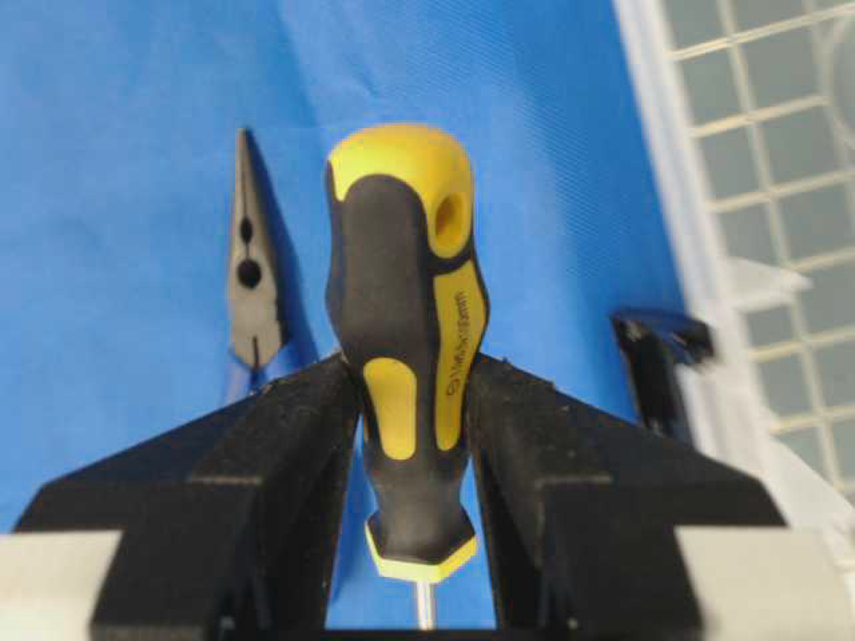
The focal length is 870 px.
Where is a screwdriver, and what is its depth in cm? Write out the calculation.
Position in the image: (402, 347)
Opposite edges: (339, 347), (478, 347)
Apparent size = 478 − 339 = 139 px
Physical size ≈ 2.1 cm
Distance from the camera = focal length × physical size ÷ apparent size = 870 × 2.1 ÷ 139 = 13.1 cm
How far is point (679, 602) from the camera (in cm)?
7.6
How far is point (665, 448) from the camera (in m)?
0.099
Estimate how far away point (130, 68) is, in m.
0.276
